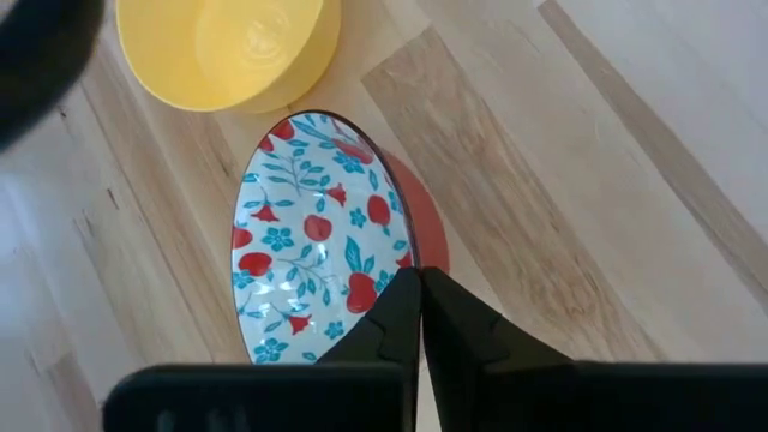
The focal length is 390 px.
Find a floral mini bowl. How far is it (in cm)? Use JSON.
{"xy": [324, 245], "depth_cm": 18.7}
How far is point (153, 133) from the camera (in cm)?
24.9
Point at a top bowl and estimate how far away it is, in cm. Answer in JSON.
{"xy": [222, 54], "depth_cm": 23.0}
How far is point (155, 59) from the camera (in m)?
0.21
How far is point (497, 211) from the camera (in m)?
0.19
